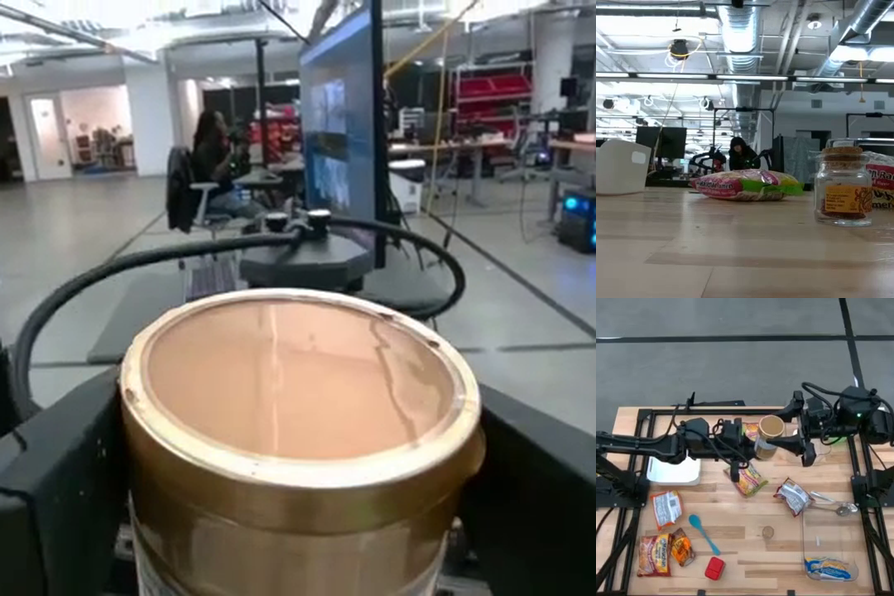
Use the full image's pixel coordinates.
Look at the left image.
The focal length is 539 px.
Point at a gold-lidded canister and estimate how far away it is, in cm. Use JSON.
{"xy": [297, 434], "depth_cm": 8.8}
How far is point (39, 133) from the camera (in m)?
5.550
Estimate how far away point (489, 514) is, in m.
0.083
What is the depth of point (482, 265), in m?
4.158
